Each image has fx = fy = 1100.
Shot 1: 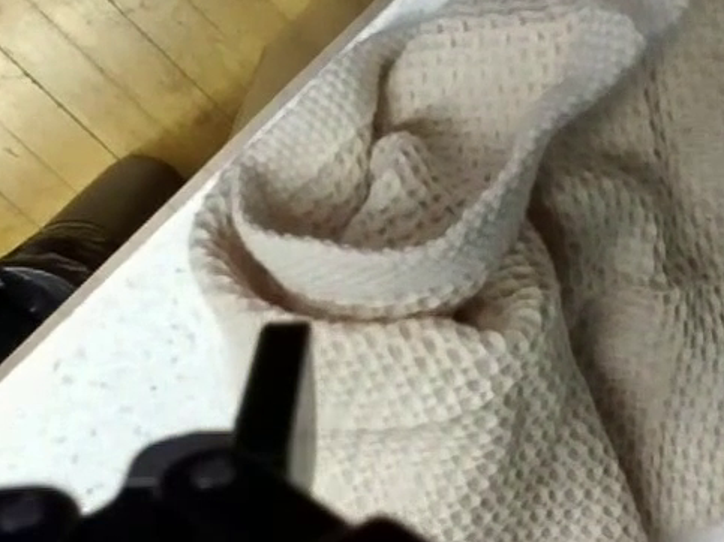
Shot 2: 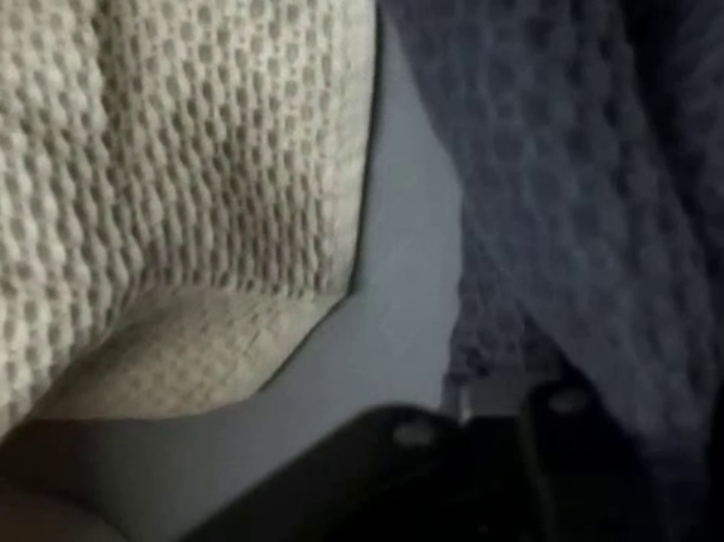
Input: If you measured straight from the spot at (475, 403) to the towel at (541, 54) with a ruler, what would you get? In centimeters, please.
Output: 4.4 cm or so.
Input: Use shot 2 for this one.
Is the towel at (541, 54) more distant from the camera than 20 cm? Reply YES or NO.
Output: NO.
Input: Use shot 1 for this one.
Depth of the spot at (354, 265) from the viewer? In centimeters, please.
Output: About 24.9 cm.
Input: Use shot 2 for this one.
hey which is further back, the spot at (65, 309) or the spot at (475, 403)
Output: Looks like the spot at (65, 309).
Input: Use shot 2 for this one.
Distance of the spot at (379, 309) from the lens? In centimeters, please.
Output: I'd say 25.9 cm.
